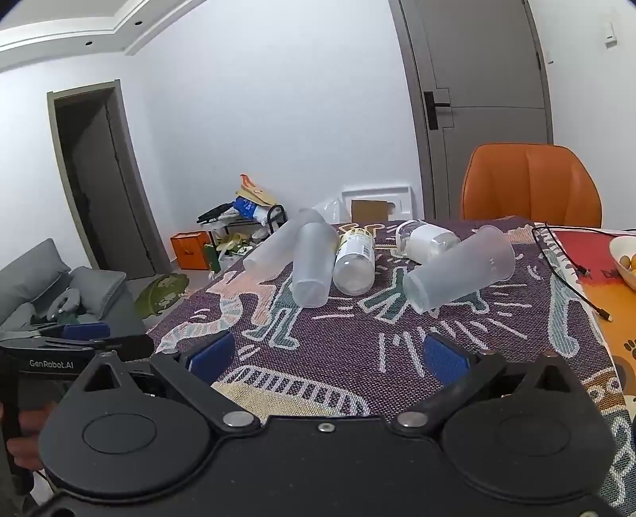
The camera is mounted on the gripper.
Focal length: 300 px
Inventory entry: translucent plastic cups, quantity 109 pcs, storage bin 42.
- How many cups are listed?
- The entry lists 109 pcs of translucent plastic cups.
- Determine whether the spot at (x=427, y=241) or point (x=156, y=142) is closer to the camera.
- the spot at (x=427, y=241)
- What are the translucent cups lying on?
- The translucent cups are lying on the patterned cloth on the table.
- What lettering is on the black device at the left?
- It is marked "GenRobot.AI" in light lettering.
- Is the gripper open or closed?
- It is open.
